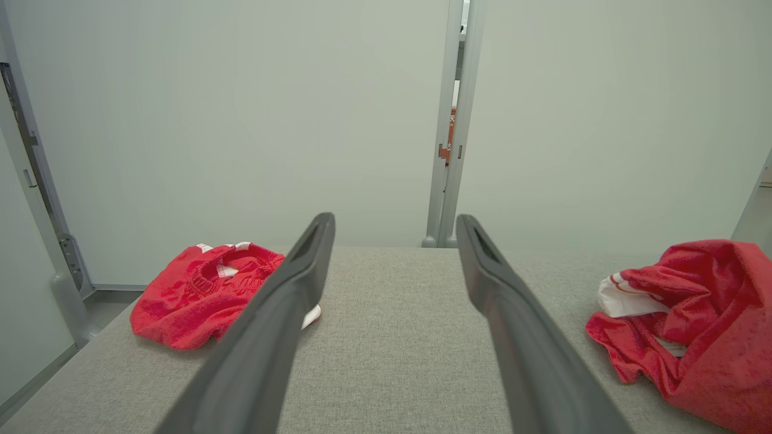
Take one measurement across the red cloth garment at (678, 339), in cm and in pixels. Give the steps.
Actual size: about 14.0 cm
Opposite edges: (678, 245), (678, 407)
Size in the image = 407 - 245 = 162 px
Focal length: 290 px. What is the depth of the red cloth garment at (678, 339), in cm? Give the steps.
Depth = focal length * actual size / size in the image = 290 * 14.0 / 162 = 25.1 cm
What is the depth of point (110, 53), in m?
0.617
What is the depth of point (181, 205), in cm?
74.7
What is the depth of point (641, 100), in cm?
72.3
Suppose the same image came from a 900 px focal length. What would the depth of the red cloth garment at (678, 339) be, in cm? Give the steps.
Depth = focal length * actual size / size in the image = 900 * 14.0 / 162 = 77.8 cm
